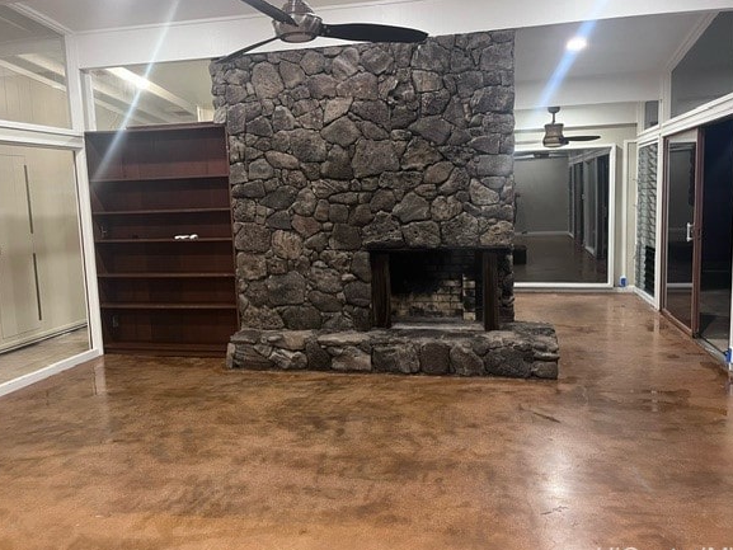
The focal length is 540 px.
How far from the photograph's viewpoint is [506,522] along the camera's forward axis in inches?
96.5

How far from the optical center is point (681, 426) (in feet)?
11.1

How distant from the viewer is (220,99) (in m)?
5.00

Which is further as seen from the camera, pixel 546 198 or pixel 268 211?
pixel 546 198

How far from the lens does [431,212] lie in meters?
4.71

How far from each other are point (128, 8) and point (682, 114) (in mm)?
5306

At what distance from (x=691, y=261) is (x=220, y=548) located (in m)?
5.24

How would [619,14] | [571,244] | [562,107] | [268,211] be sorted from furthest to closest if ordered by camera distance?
[571,244]
[562,107]
[268,211]
[619,14]

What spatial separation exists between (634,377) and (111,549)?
3775 millimetres

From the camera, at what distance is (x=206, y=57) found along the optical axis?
16.1 feet

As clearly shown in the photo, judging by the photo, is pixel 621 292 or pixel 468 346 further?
pixel 621 292

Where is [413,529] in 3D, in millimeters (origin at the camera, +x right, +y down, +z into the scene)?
(205, 1115, 2417)

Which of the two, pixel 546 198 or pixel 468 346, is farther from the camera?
pixel 546 198

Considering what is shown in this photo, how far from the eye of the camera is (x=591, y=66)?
21.3 ft

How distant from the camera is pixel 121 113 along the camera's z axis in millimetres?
6131

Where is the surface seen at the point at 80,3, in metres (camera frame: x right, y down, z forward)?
(-2.32, -2.21, 4.30)

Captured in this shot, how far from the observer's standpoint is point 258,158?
16.2 feet

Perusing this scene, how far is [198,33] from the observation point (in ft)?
15.9

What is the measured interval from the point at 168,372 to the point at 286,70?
2.90 meters

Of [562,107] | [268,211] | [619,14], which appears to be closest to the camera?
[619,14]

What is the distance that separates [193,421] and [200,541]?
1402 millimetres

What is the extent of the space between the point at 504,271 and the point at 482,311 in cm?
43

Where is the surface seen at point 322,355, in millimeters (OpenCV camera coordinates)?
(-386, 691, 4703)
